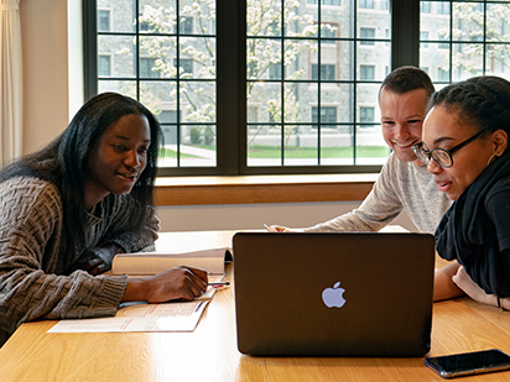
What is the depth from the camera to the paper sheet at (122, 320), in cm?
119.8
